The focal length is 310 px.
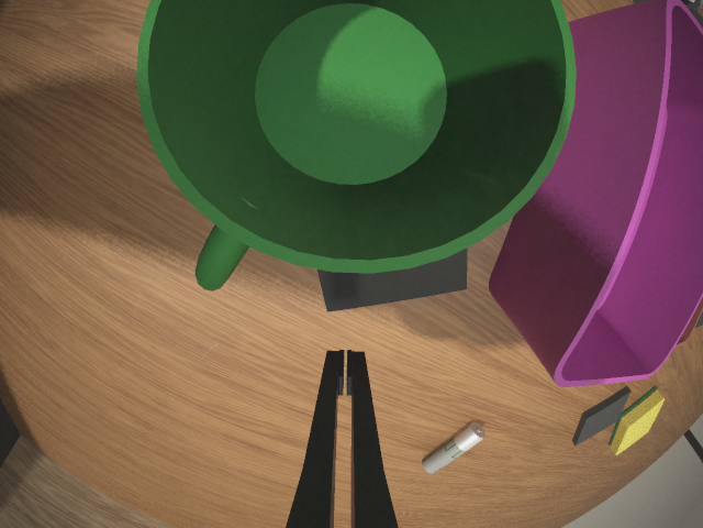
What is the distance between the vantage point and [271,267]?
156 millimetres

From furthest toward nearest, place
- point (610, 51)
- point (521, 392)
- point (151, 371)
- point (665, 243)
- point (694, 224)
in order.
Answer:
1. point (521, 392)
2. point (151, 371)
3. point (665, 243)
4. point (694, 224)
5. point (610, 51)

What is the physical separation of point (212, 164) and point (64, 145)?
0.157 m

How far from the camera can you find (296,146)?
0.414 feet

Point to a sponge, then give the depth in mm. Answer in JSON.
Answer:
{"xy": [636, 420], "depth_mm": 237}

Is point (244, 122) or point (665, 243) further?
point (665, 243)

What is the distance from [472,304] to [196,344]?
17.6cm

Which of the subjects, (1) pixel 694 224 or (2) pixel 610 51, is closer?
(2) pixel 610 51

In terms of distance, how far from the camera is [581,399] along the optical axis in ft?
0.755

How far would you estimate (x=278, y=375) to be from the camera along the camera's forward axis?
0.189 metres

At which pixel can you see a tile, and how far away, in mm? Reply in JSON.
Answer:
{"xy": [601, 416], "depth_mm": 238}

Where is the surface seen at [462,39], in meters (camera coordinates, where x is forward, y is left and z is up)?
(0.081, -0.039, 0.078)

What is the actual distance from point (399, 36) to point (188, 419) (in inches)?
12.00

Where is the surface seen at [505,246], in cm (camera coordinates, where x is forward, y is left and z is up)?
(15.0, -8.3, 0.9)

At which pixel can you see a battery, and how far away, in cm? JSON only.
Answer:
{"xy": [454, 448], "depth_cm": 21.7}

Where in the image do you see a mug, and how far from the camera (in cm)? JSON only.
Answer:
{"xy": [356, 119], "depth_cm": 12.2}

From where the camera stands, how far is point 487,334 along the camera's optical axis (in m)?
0.181

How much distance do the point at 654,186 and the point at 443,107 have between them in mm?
169

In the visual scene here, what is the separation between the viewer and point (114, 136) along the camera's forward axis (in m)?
0.119

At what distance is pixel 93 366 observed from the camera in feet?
0.629

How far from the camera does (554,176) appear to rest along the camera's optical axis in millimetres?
115

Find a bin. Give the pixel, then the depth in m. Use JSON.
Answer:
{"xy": [605, 200], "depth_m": 0.083}
